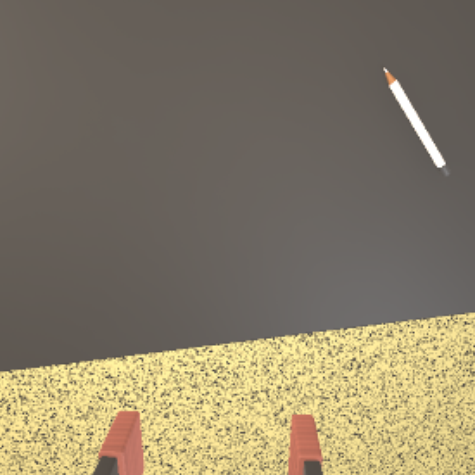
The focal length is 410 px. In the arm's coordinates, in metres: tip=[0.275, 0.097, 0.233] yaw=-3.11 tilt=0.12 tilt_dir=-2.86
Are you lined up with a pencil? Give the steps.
Pencil: at (417, 125)
Going straight down, the gripper lands at: (207, 263)
Offset right in the picture: about 0.170 m
Offset up in the picture: about 0.116 m
Picture right, in the arm's axes = (cos(yaw), sin(yaw)) = (cos(-3.11), sin(-3.11)) = (-1.000, -0.032)
Picture up, in the arm's axes = (-sin(yaw), cos(yaw)) = (0.032, -1.000)
Move = offset right * picture right + offset up * picture up = 0.170 * (-1.000, -0.032) + 0.116 * (0.032, -1.000) = (-0.166, -0.121) m
Target = tip + move = (0.275, 0.097) + (-0.166, -0.121) = (0.109, -0.024) m
Length of the move = sqrt((-0.166)^2 + (-0.121)^2) = 0.205 m
Lined up (within 0.02 m)? 0.205 >= 0.02, so no
